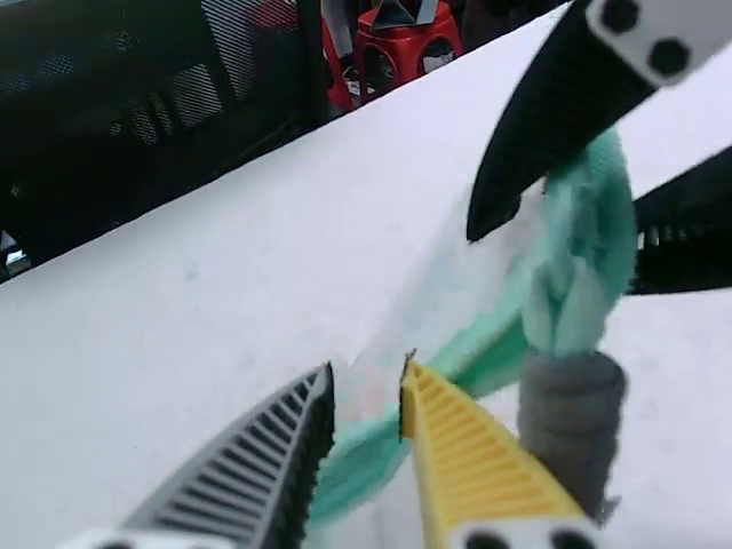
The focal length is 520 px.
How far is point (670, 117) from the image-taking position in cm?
42.6

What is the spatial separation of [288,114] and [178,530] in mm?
649

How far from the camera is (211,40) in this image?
545 millimetres

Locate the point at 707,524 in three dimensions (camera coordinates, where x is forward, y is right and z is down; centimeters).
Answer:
(22.0, 14.7, 10.6)

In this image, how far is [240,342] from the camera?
0.336 meters

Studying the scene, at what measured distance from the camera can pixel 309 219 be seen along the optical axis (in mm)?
413

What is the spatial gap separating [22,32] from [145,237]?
0.620 ft

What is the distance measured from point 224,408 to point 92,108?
1.192 ft

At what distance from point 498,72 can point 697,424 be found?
1.290ft

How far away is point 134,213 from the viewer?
1.984 feet

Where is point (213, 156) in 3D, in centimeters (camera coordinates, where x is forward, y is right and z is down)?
(63.0, -18.5, -14.7)

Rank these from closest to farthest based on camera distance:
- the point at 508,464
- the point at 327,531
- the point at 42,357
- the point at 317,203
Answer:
the point at 508,464
the point at 327,531
the point at 42,357
the point at 317,203

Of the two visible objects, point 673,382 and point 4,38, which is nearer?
point 673,382

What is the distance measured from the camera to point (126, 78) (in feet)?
1.655

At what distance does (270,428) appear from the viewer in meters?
0.105

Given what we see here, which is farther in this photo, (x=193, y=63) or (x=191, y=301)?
(x=193, y=63)

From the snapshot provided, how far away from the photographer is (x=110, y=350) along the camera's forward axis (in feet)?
1.149
